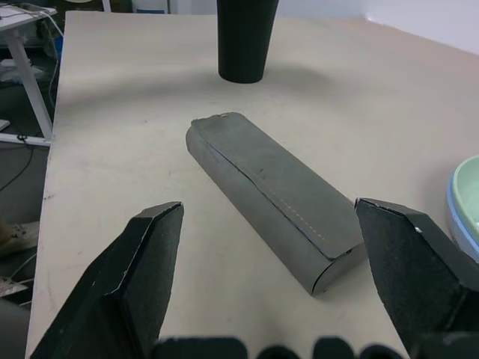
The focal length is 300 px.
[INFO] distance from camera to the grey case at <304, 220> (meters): 0.164
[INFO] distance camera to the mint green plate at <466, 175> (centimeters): 21.7
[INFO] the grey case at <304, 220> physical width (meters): 0.057
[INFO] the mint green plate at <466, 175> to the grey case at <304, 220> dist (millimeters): 146
